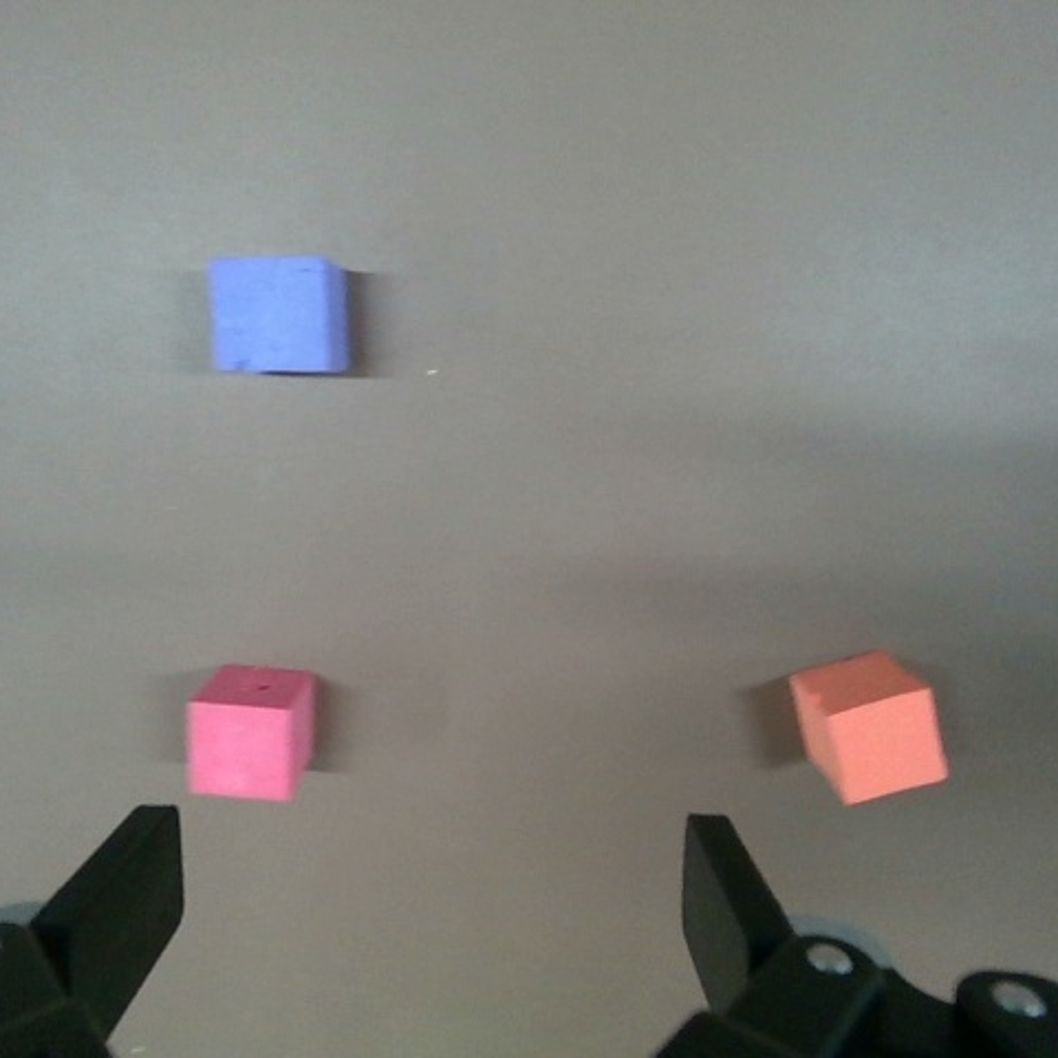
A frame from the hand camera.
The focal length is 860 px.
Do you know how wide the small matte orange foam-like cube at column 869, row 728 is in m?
0.075 metres
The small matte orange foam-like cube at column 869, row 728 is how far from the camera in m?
0.485 metres
